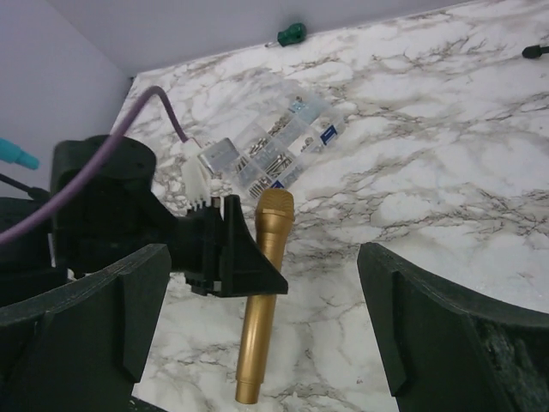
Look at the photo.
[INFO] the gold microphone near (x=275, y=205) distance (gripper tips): 24 cm
